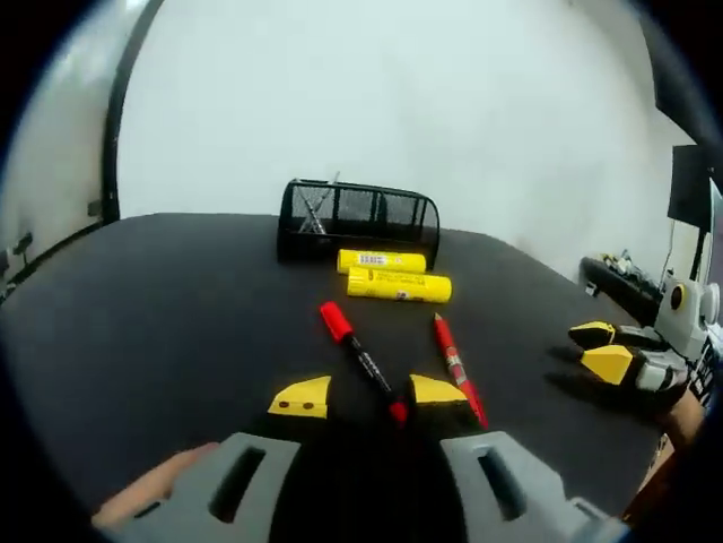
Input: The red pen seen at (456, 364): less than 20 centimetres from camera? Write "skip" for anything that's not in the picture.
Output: Yes.
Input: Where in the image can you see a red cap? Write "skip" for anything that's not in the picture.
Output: (336, 321)
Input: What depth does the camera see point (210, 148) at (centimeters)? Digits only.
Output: 44.6
